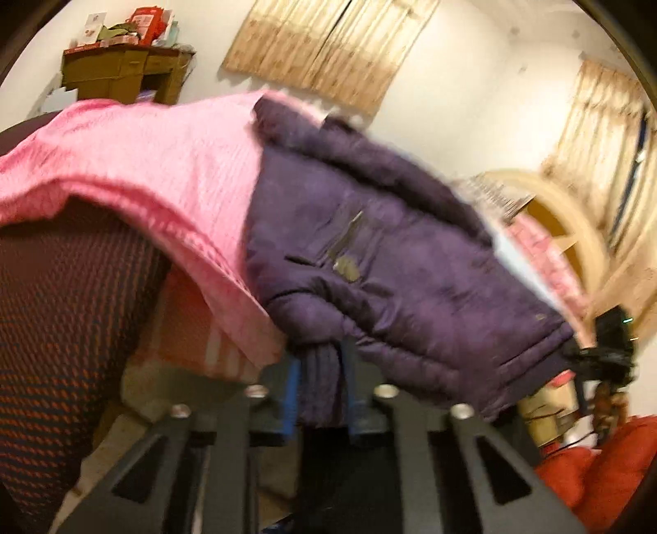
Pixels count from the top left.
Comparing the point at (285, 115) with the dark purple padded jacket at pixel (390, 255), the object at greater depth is the point at (285, 115).
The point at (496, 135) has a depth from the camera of 146 centimeters.
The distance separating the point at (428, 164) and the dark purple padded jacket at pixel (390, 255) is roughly 247 centimeters.
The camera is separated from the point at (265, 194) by 20 centimeters.
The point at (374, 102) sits 172 centimeters from the camera.
